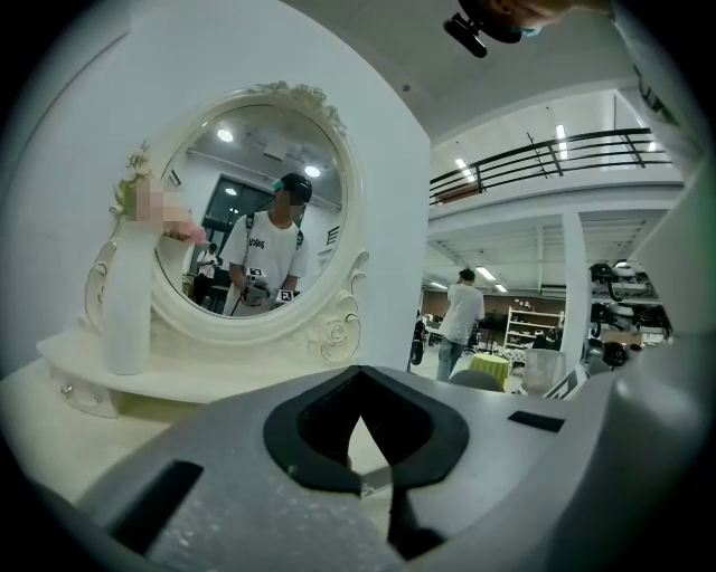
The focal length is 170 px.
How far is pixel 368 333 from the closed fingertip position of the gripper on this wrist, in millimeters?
406

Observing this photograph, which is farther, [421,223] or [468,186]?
[468,186]

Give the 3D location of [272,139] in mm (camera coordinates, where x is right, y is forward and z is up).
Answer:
(-225, 337, 384)

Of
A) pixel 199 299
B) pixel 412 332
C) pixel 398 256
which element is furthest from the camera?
pixel 412 332

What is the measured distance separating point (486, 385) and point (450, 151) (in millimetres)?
5297

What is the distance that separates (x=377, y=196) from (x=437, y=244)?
342.3cm

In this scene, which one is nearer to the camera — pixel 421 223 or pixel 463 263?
pixel 421 223

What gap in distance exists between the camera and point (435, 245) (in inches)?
133.31

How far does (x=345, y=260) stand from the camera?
1.391 feet

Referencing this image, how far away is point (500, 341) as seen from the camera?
4.873m

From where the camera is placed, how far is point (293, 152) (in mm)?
370

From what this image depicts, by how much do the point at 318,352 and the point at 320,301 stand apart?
5.10 inches

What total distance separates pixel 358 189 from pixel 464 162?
5.298m

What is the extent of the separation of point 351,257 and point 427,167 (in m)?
0.724

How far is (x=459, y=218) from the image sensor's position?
7.646 feet

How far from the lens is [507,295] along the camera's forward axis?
497.9 cm

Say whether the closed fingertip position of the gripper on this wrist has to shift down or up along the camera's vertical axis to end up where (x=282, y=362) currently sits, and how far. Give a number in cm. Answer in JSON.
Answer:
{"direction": "down", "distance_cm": 12.8}

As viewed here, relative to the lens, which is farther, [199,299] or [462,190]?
[462,190]

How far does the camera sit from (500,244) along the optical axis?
8.995 ft

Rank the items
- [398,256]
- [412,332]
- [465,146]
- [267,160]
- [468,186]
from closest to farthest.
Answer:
[267,160], [398,256], [412,332], [468,186], [465,146]

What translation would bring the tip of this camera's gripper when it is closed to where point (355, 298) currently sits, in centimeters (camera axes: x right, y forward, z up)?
(-1.4, 33.8, 1.2)

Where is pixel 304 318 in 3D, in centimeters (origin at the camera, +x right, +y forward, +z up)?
(-11.8, 36.5, -8.0)

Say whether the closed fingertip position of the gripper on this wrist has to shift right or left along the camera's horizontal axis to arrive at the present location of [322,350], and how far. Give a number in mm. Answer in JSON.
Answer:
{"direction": "left", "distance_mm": 93}

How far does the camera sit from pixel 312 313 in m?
0.375

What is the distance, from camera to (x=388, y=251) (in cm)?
54.7

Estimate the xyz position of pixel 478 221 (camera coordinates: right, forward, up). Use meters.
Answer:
(1.768, 2.082, 0.908)

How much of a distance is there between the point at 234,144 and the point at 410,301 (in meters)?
0.745
